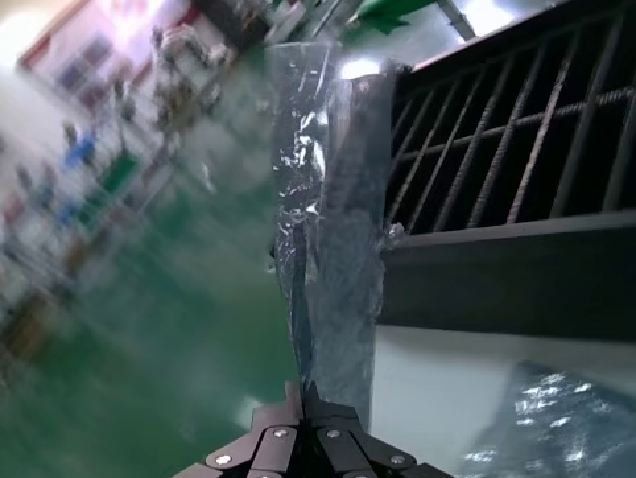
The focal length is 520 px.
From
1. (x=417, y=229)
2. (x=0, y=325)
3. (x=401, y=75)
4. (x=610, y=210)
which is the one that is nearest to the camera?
(x=610, y=210)

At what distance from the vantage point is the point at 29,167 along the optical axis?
655.1cm

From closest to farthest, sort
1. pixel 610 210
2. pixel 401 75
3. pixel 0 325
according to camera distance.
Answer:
pixel 610 210 → pixel 401 75 → pixel 0 325

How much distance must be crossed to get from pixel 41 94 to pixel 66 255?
220.8 cm

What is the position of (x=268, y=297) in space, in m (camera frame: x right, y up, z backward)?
(-0.278, -0.324, -2.902)

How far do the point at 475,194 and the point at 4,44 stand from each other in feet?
25.423

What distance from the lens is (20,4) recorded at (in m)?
6.542

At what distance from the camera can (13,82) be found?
254.47 inches

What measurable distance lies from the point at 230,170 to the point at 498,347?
4.749 meters

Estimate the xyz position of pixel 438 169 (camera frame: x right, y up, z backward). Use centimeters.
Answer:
(13.1, 7.6, -57.3)

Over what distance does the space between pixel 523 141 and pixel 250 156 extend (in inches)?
177.52

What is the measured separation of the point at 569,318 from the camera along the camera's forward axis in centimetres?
45.9

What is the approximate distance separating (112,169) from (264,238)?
165.89 inches

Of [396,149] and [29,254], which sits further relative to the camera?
[29,254]

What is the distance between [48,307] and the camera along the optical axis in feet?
19.920

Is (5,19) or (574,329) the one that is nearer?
(574,329)

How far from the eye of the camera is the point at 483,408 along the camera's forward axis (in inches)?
19.67

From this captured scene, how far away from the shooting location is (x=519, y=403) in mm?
456

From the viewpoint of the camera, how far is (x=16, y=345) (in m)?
5.795

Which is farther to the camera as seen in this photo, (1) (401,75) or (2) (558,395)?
(1) (401,75)

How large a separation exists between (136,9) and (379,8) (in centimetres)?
650.4

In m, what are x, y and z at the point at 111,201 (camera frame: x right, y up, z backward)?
(-2.768, 0.503, -6.748)

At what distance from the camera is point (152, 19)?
23.675 ft
